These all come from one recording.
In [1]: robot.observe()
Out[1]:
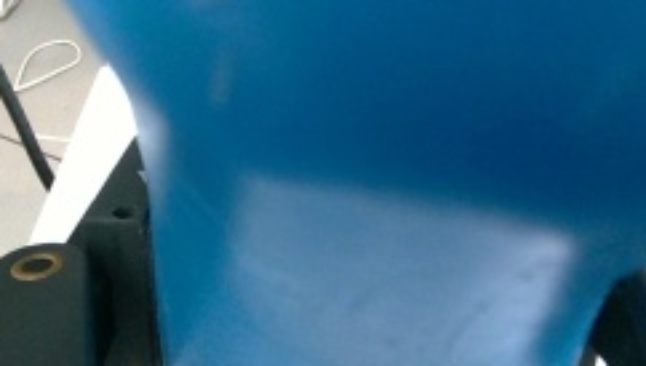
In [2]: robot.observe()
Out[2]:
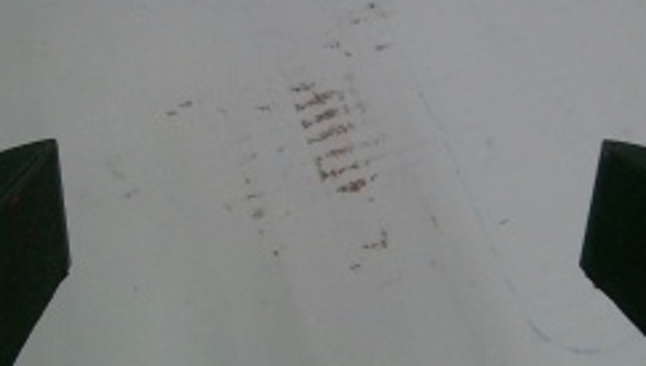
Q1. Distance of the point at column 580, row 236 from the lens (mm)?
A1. approx. 338 mm

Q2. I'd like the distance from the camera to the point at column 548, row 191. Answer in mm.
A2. approx. 345 mm

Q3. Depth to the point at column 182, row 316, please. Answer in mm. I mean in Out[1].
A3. approx. 74 mm

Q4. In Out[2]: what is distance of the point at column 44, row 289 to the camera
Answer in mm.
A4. approx. 84 mm

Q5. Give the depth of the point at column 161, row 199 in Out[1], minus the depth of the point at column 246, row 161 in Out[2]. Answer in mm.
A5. -258 mm

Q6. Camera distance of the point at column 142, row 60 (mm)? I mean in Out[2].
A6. approx. 331 mm

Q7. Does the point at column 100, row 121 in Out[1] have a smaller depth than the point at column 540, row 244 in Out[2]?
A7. no

